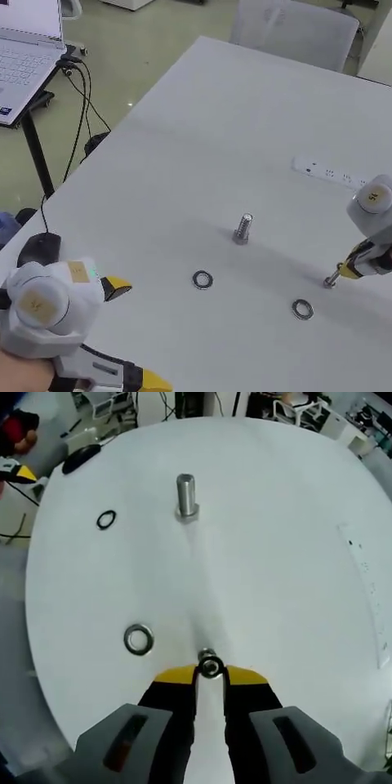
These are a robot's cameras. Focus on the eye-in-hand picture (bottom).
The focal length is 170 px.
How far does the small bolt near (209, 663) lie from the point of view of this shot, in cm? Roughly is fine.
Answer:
Its depth is about 12 centimeters.
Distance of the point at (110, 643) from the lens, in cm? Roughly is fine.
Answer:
Roughly 18 centimeters from the viewpoint.
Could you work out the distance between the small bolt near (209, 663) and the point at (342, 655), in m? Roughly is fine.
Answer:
Approximately 0.22 meters.
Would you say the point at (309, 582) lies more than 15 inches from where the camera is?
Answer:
No
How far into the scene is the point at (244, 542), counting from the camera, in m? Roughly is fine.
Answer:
I'd estimate 0.21 meters.
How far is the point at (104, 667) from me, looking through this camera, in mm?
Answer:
171 millimeters.
